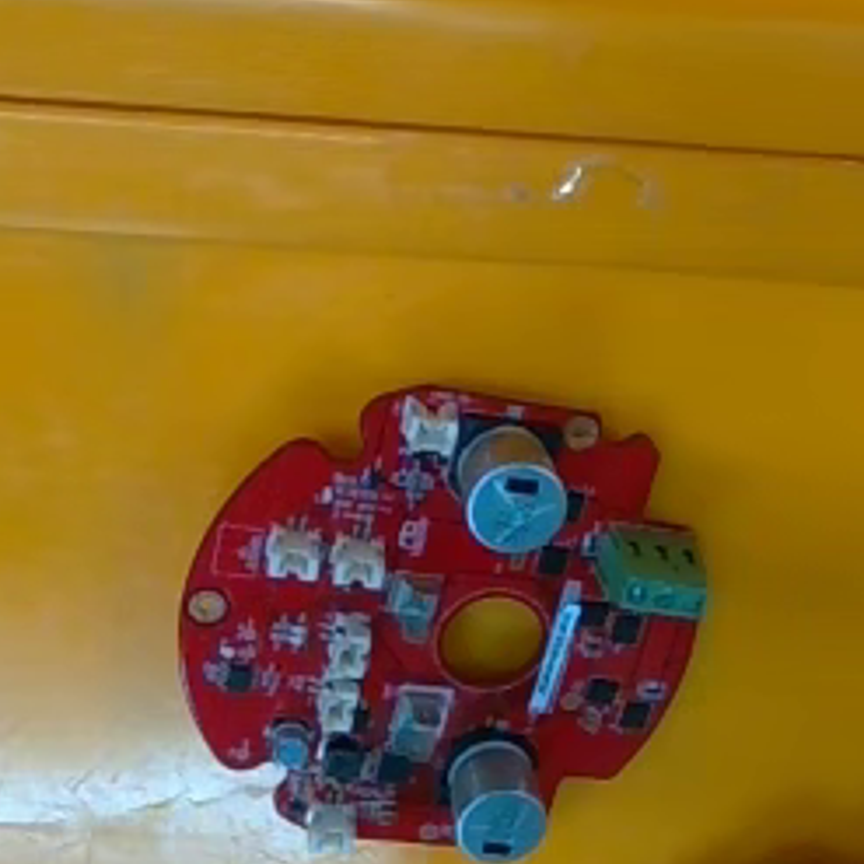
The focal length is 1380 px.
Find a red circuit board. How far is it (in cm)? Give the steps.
Position in the image: (348, 652)
Opposite edges: (184, 669), (594, 579)
Size in the image = √((594 - 184)² + (669 - 579)²) = 420 px
True size ≈ 7.3 cm
Depth = focal length · true size / size in the image = 1380 · 7.3 / 420 = 24.0 cm
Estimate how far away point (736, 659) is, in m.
0.25
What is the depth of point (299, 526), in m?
0.23
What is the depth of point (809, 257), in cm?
16.5
